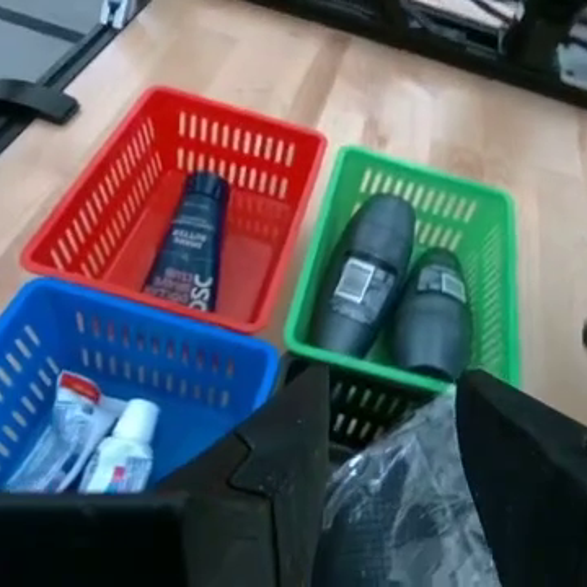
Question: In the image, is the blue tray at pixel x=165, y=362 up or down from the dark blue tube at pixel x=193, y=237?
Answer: down

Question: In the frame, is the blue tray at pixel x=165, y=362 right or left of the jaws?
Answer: left

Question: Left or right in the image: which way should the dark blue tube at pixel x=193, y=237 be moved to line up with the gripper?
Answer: right

